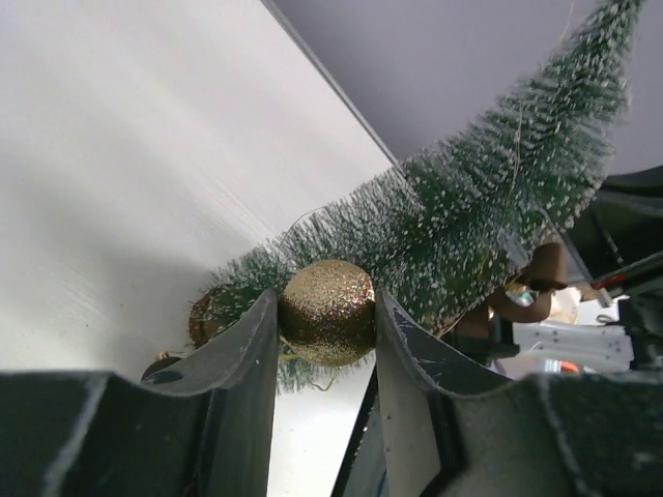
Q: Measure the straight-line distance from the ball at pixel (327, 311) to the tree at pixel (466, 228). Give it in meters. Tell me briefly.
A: That's roughly 0.128 meters.
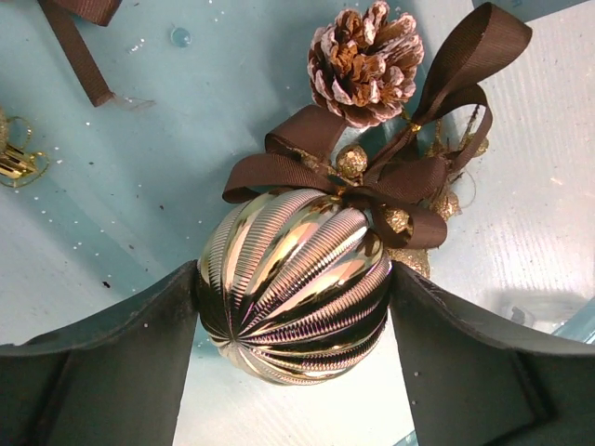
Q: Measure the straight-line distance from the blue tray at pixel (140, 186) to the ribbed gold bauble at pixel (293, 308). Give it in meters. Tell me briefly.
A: That's roughly 0.092 meters.
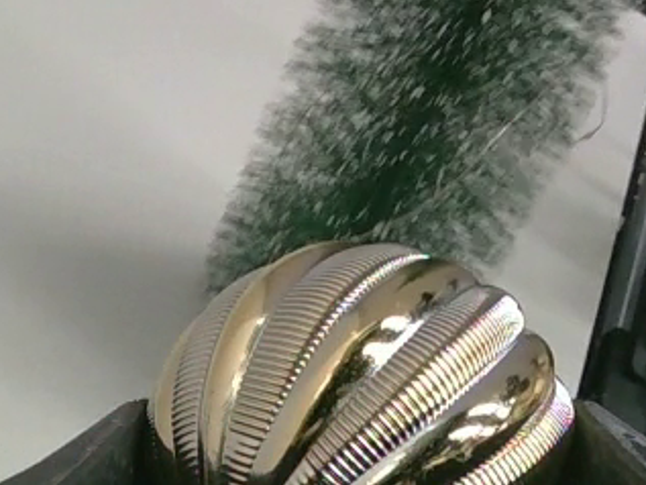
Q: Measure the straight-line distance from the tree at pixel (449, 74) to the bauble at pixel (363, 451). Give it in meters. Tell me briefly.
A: That's roughly 0.177 meters.
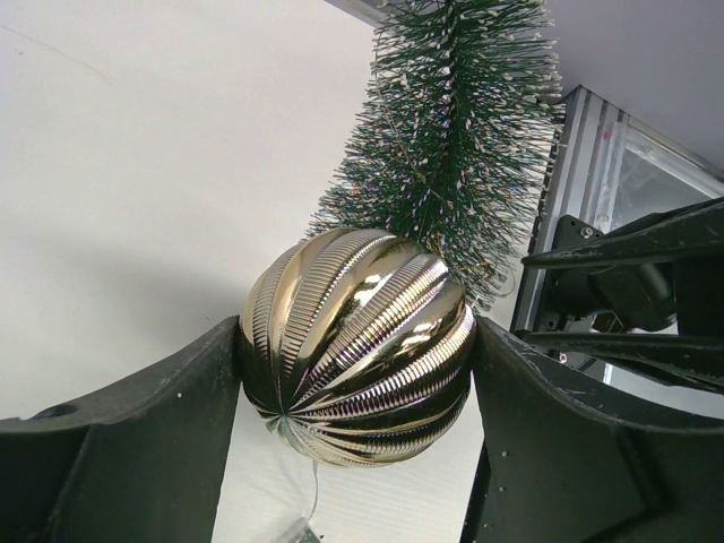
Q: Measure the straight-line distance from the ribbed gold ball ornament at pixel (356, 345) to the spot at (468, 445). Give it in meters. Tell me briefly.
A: That's roughly 0.408 meters.
